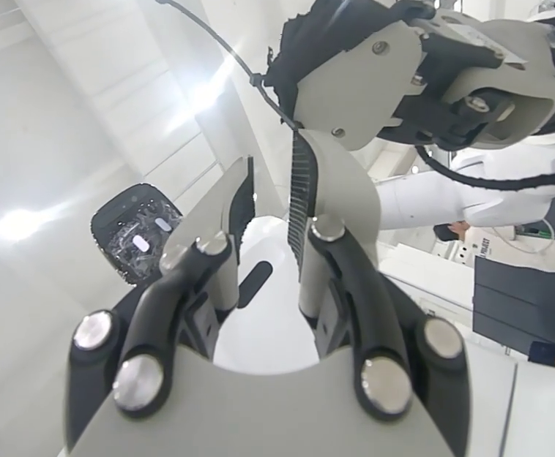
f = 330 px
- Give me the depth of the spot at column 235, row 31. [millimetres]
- 2907 mm
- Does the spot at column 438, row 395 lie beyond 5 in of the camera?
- no
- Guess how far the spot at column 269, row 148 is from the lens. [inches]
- 152 in
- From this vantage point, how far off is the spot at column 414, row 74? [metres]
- 0.14 m
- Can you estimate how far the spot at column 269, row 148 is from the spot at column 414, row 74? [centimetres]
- 385 cm
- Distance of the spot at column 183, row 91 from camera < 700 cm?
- yes
